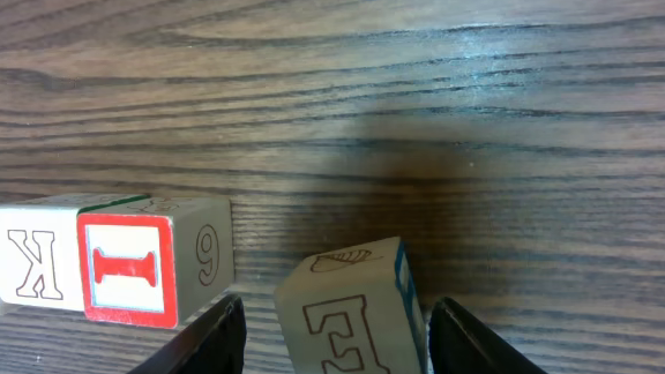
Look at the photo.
What's the distance from my viewpoint to the point at (x=164, y=277)?
Answer:
It's about 0.096 m away.
Between the point at (x=417, y=167) and the point at (x=353, y=328), which is nearer the lens?
Answer:
The nearer one is the point at (x=353, y=328).
Now find how far the point at (x=164, y=277) is from the point at (x=353, y=328).
Answer:
Around 0.049 m.
Not the pixel distance, the real one: how far is the point at (x=417, y=167) from the point at (x=609, y=45)?
Answer:
I get 0.058 m.
please estimate depth for the point at (x=535, y=141)
Answer:
0.100 m from the camera.
